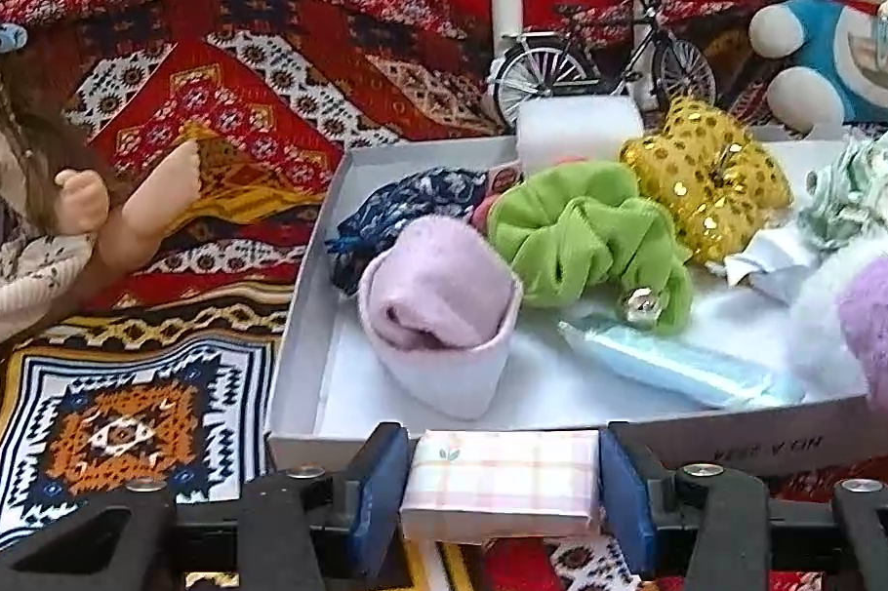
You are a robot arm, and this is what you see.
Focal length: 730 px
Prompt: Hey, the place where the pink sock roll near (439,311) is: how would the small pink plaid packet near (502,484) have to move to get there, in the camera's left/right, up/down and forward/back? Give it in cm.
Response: left: 2.0, up: 2.7 and forward: 9.5

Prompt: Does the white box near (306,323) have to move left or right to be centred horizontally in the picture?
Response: right

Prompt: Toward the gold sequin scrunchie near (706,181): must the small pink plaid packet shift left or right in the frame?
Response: right

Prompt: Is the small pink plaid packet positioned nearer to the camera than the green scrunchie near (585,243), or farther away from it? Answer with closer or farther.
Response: closer

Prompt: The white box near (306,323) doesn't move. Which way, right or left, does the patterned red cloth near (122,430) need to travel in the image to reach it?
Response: right

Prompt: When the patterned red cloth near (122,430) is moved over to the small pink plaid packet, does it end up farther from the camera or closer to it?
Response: closer

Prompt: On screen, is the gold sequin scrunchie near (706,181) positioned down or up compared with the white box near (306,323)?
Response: up

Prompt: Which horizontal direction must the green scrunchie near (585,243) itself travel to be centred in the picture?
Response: left

